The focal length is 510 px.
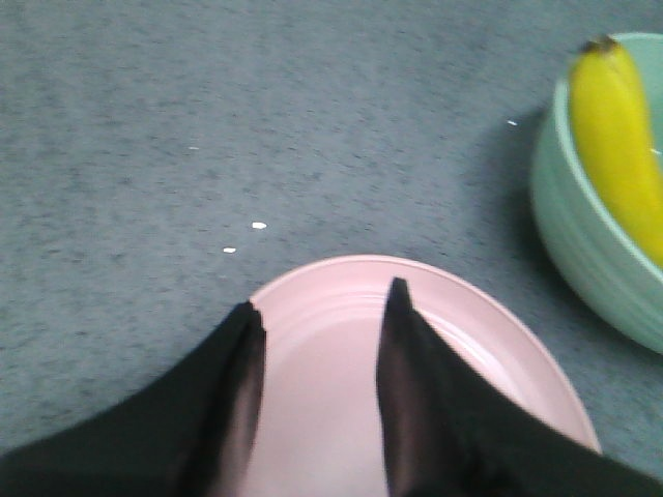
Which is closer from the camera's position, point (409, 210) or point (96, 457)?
point (96, 457)

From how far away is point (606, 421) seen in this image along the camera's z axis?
11.12 inches

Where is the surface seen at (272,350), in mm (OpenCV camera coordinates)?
(-31, 65, 263)

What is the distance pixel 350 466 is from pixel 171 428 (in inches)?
7.91

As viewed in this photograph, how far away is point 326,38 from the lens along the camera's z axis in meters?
0.400

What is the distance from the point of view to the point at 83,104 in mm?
327

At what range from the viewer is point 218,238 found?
0.973ft

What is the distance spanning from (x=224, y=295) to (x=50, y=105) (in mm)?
170

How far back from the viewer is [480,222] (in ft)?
1.094

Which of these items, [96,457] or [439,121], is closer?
[96,457]

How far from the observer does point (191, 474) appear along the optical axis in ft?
0.212

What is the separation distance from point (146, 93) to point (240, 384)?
0.291m

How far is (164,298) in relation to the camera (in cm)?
27.3

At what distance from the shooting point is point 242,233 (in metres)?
0.301

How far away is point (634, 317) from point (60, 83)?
1.166 feet

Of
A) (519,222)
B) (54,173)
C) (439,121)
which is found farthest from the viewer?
(439,121)

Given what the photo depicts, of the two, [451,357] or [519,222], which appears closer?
[451,357]

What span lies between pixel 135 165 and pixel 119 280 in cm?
7.7

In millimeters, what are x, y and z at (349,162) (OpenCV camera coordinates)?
(12, -43, 342)

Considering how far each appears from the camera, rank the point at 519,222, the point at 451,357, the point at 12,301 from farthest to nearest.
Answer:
the point at 519,222 > the point at 12,301 > the point at 451,357

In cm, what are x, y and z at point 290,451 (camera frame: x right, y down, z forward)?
(-2.0, 10.8, 24.4)

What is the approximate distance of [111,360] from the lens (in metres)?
0.253

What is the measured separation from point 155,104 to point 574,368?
1.005ft
